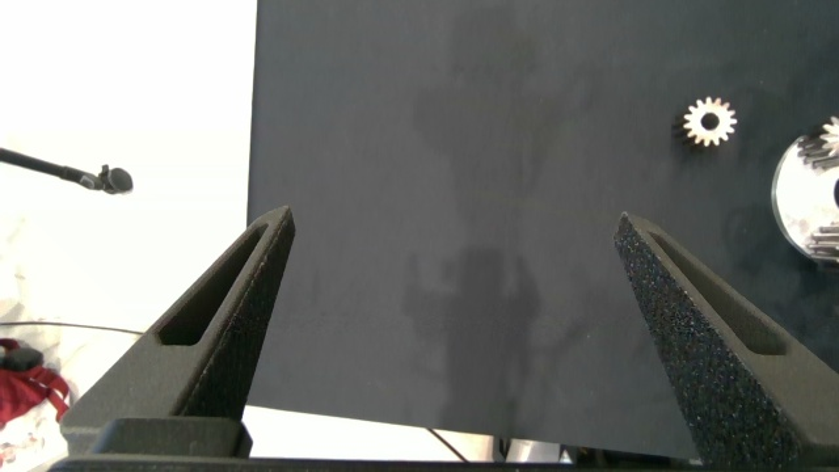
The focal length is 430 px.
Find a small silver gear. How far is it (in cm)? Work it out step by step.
Pixel: (709, 119)
Edge pixels: (684, 121), (736, 121)
Span in pixels = 736 - 684 = 52 px
Real span ≈ 4.2 cm
Distance = focal length · real span / span in pixels = 430 · 4.2 / 52 = 34.7 cm
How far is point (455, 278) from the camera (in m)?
0.425
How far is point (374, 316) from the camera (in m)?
0.437
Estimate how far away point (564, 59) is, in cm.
40.8
